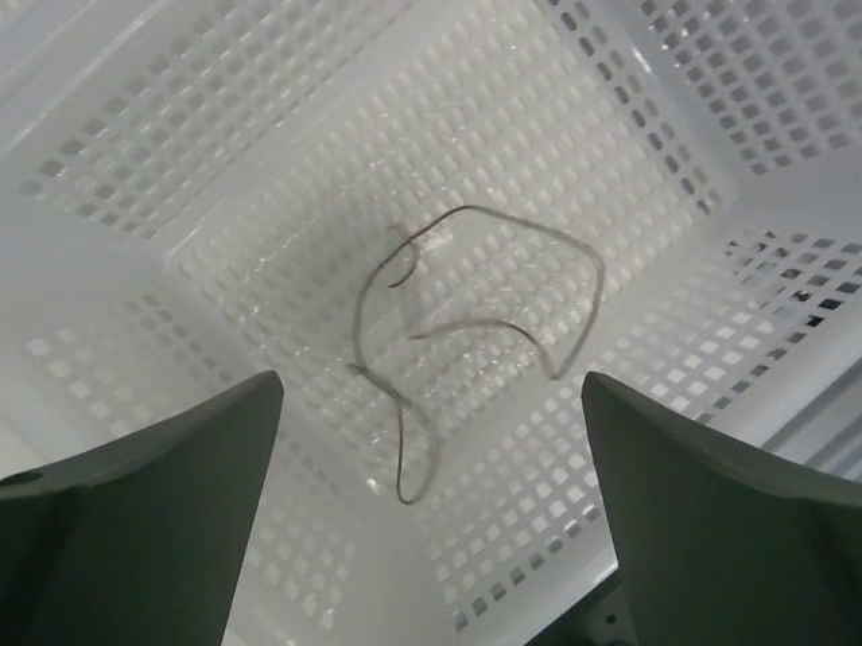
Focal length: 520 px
Along where the gripper points, the separation between its tips and the white basket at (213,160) is 6 inches.
The left/right displacement of the white basket relative to the tool tip is 4 inches to the left.
